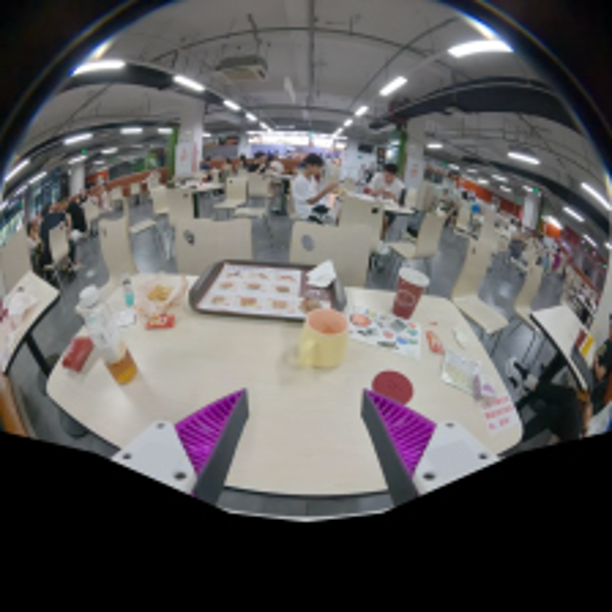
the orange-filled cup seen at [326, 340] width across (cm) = 8
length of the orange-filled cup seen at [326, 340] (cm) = 12
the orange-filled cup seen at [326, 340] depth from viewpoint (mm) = 431
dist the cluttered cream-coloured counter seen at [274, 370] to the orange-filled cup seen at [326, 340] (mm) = 123
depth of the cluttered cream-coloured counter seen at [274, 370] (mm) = 461
